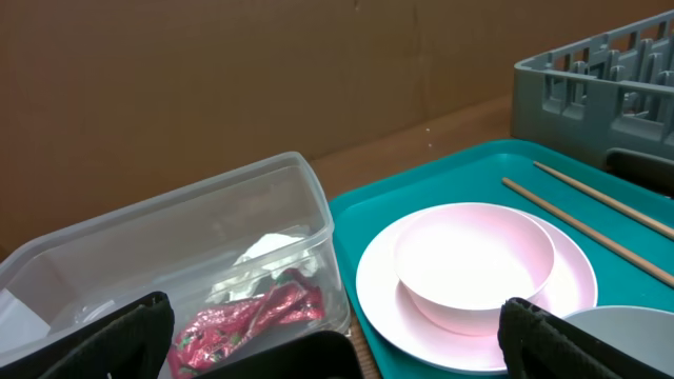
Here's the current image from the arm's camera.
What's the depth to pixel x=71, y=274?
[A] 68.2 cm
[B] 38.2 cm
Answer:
[B] 38.2 cm
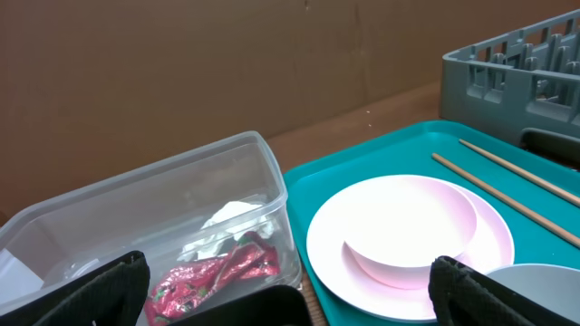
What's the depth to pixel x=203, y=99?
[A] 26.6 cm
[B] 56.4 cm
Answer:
[B] 56.4 cm
